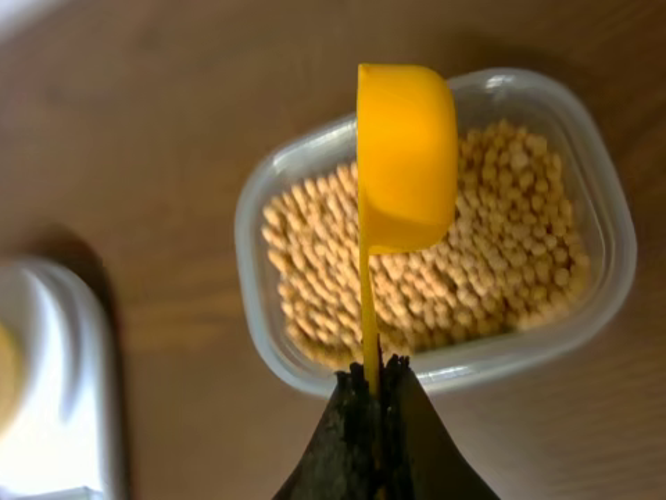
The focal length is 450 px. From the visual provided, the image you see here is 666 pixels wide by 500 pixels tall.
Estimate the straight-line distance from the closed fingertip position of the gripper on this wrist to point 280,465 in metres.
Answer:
0.196

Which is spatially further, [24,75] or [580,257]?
[24,75]

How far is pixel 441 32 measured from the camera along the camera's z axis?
27.6 cm

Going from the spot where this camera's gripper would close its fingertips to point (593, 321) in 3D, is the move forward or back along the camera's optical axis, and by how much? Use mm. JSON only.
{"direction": "forward", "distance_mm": 59}

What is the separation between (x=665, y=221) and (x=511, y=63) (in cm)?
12.1

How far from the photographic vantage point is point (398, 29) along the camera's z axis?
28.8 centimetres

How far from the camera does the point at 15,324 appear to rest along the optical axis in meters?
0.308

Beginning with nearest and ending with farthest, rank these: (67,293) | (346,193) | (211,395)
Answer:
1. (346,193)
2. (211,395)
3. (67,293)

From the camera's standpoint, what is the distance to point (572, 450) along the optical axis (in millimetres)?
208

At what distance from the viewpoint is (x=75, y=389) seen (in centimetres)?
29.8

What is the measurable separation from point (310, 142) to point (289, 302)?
7.5 cm

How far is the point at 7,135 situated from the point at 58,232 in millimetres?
124

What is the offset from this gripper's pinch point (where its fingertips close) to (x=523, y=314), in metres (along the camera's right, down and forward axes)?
(0.075, -0.007, 0.093)

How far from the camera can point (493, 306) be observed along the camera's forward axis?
7.49 inches

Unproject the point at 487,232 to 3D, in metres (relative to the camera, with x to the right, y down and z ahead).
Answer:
(0.071, -0.008, 0.202)

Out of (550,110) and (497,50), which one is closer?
(550,110)

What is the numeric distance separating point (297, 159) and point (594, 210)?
0.422 feet

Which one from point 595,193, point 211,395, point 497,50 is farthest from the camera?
point 211,395

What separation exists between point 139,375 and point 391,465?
0.292m

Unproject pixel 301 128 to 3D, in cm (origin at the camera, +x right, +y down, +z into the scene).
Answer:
(-2.0, -8.1, 30.1)

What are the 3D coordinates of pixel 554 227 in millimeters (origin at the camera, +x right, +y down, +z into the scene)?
(97, -10, 190)

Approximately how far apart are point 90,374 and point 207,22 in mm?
267

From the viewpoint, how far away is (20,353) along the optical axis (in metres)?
0.301

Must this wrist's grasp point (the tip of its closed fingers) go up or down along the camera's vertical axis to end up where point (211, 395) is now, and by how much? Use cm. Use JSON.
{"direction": "down", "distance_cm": 5.7}

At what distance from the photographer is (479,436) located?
226 millimetres

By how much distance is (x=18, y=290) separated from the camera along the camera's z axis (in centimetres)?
31.5

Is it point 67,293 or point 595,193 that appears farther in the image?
point 67,293
